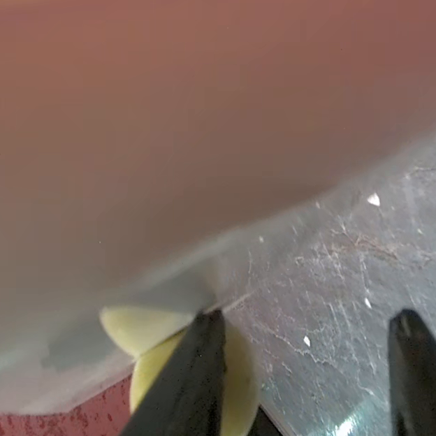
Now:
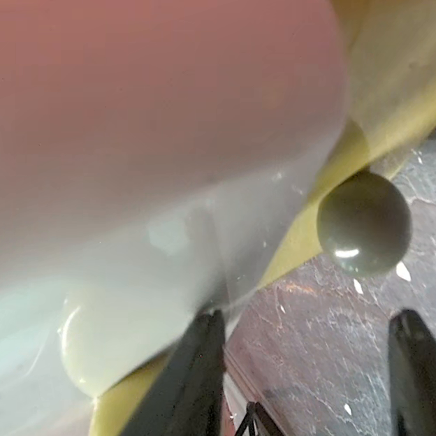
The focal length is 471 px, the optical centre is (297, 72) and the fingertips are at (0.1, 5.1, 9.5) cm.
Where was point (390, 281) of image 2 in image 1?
[359, 209]
